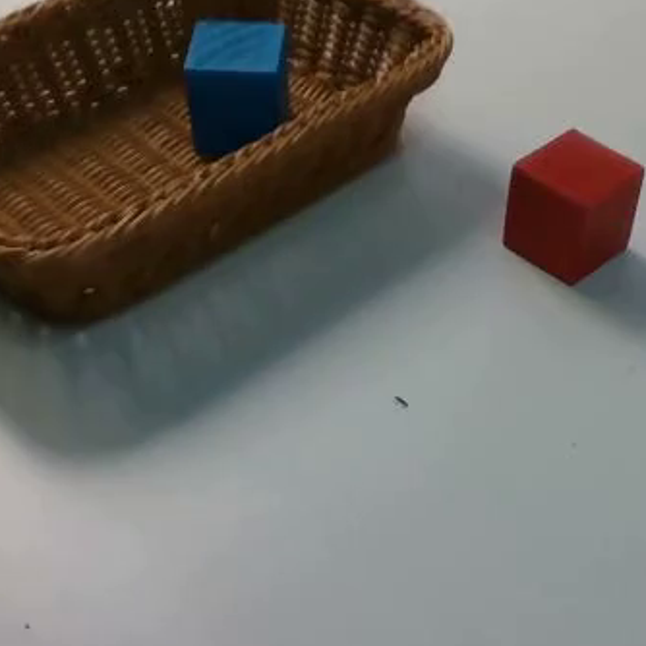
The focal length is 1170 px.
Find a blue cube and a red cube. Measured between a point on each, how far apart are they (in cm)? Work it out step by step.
Blue cube: at (234, 58), depth: about 63.2 cm
Red cube: at (575, 190), depth: about 58.6 cm
Offset in the image plane: about 19.2 cm
Depth offset = 63.2 - 58.6 = 4.6 cm
Distance = sqrt(offset in the image plane^2 + depth offset^2) = sqrt(19.2^2 + 4.6^2) = 19.7 cm
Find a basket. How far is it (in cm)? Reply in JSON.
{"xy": [29, 136], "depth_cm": 67.5}
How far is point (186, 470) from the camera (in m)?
0.52
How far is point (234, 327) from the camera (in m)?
0.59
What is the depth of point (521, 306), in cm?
60.1
